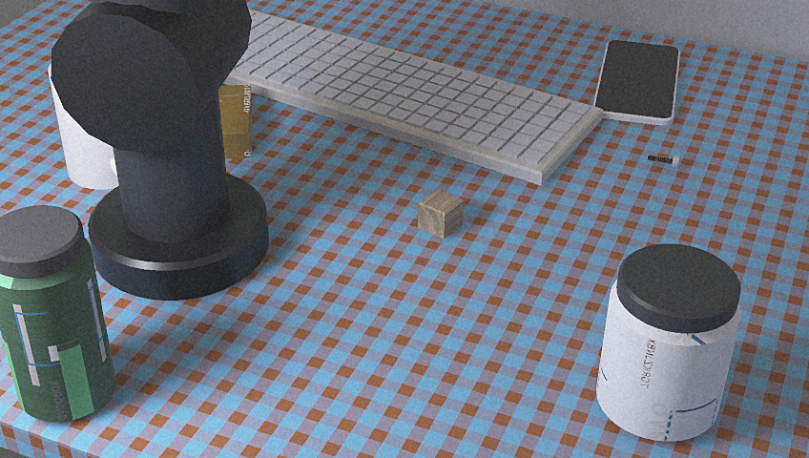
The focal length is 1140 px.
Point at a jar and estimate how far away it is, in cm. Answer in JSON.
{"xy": [52, 315], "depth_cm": 68.0}
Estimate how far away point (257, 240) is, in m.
0.853
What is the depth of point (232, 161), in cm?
99.2
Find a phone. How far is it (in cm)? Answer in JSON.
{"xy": [638, 82], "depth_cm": 109.7}
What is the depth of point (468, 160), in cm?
98.9
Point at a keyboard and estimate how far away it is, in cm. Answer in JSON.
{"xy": [413, 98], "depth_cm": 105.0}
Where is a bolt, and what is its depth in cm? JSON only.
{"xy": [667, 160], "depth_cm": 98.7}
